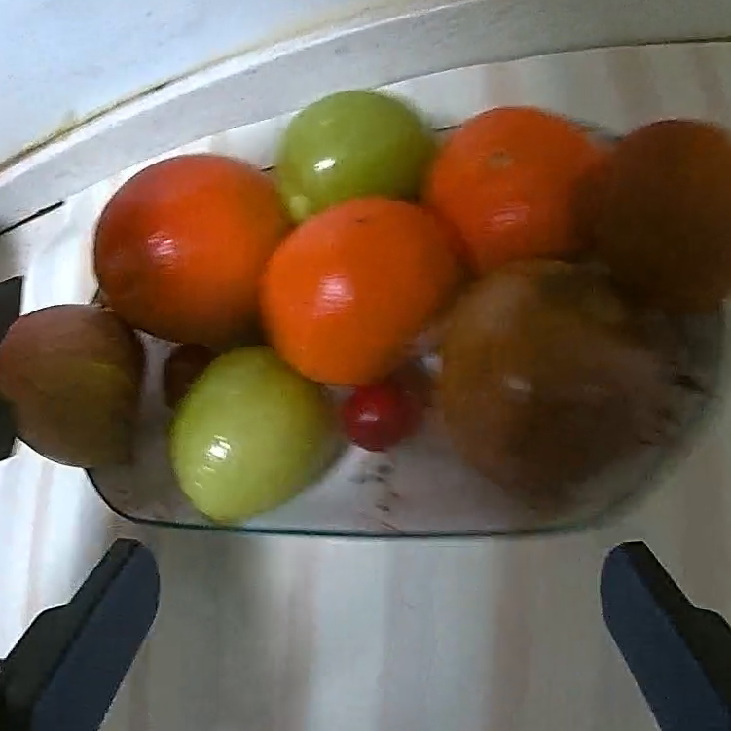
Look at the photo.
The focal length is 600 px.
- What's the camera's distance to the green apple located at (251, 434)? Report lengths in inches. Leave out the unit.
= 7.2
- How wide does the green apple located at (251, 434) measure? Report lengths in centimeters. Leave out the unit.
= 5.1
